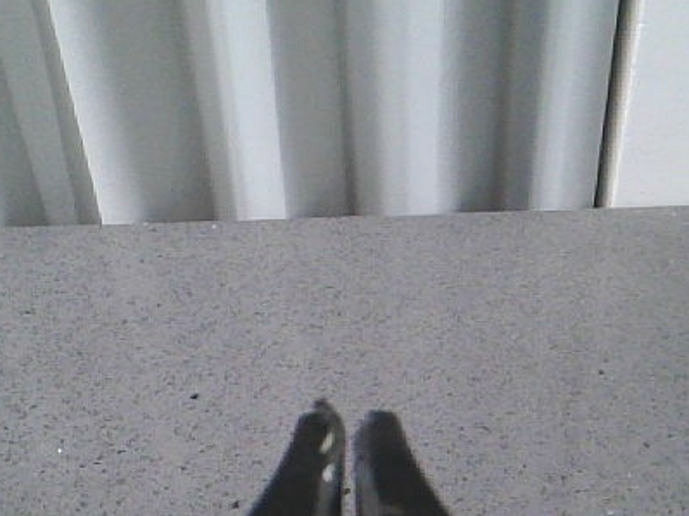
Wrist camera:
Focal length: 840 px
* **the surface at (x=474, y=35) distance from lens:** 627mm
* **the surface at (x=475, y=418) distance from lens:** 500mm
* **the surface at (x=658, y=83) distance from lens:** 626mm
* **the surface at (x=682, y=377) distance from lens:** 521mm
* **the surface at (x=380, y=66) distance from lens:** 644mm
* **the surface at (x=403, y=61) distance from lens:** 638mm
